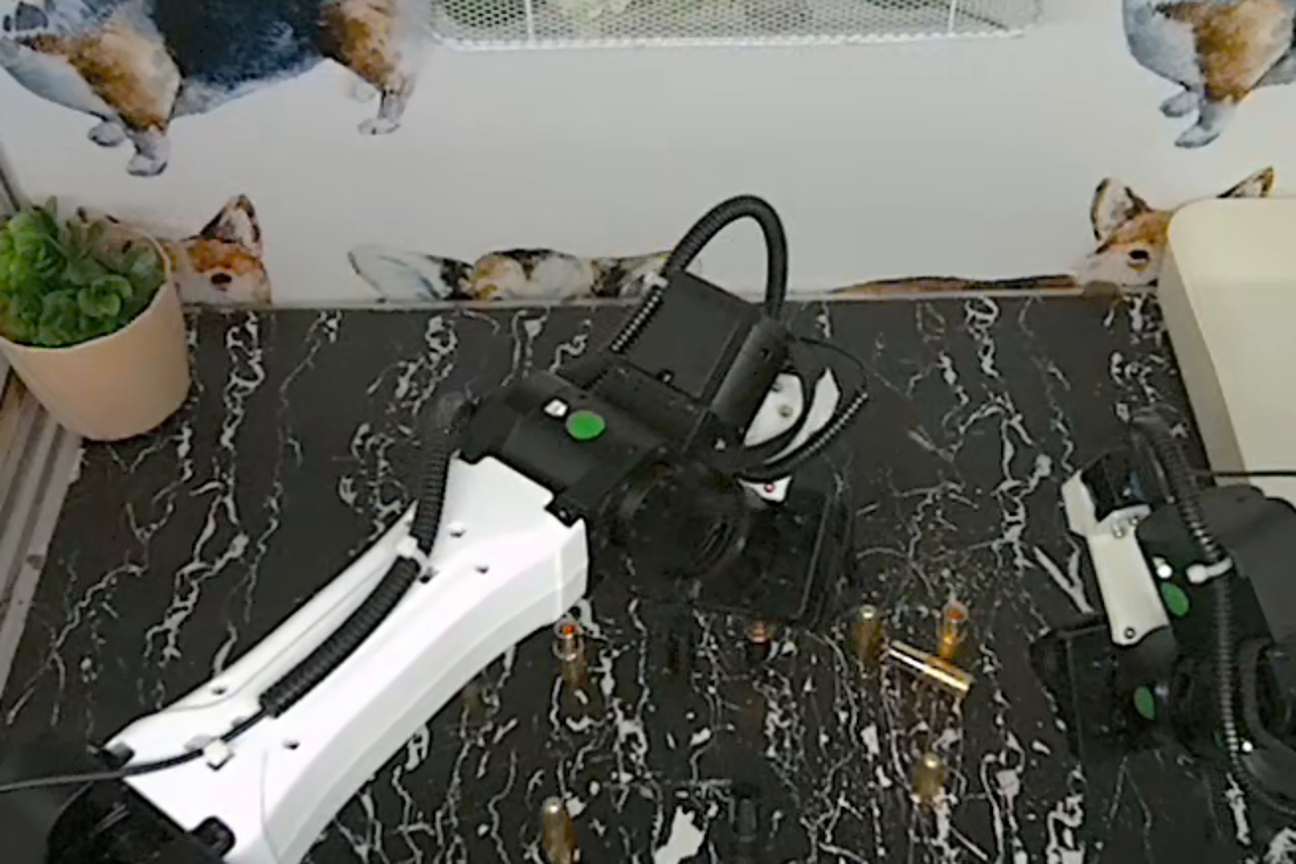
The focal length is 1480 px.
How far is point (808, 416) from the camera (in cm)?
68.7
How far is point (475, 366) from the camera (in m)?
1.201
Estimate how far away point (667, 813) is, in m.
0.951
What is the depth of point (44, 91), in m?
1.104
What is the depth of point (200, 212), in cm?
119.7
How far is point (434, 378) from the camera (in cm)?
119.0
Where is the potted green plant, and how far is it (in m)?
(88, 307), 1.051 m
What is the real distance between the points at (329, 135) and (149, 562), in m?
0.350
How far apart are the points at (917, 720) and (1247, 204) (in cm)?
53.3
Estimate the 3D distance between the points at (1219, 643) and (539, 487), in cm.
28.4
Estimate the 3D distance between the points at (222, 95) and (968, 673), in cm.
69.4
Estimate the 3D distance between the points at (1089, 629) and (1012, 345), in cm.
53.3
